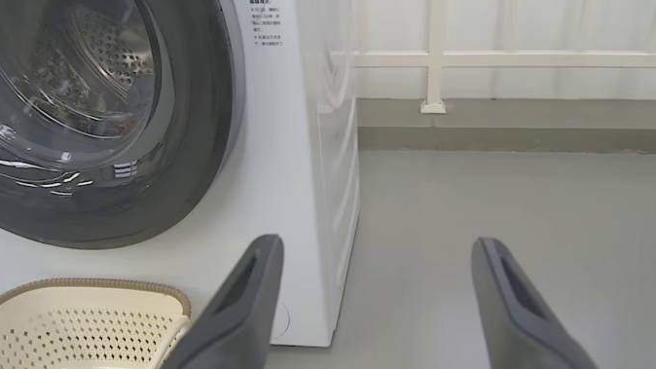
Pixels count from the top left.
The range from the camera to pixel (91, 346) is 69.0 cm.
distance from pixel (426, 116) to pixel (218, 98) is roughly 88.1 cm
From where the picture was taken, pixel (338, 179) is about 68.2 cm away.
